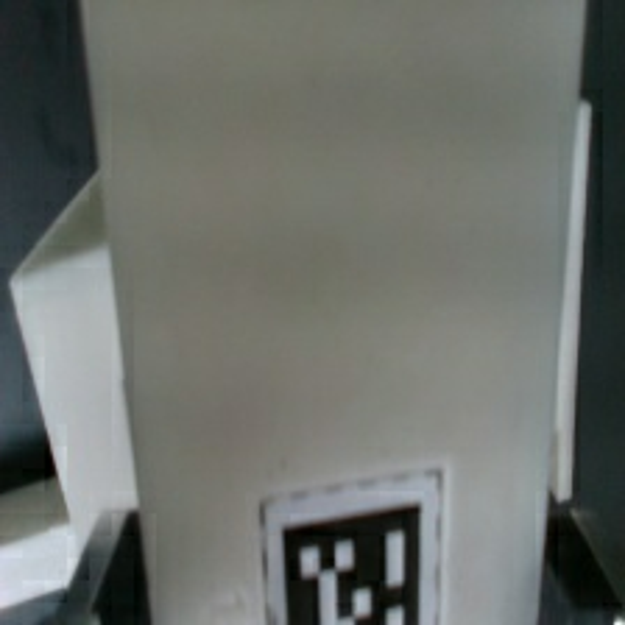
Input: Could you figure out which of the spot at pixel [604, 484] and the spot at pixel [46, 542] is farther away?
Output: The spot at pixel [604, 484]
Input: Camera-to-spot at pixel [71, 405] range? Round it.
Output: 10 cm
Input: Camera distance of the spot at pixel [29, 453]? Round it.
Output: 24 cm
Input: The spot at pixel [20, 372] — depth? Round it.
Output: 23 cm
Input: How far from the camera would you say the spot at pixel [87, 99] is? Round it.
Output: 20 cm
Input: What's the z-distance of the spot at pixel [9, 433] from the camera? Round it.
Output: 24 cm
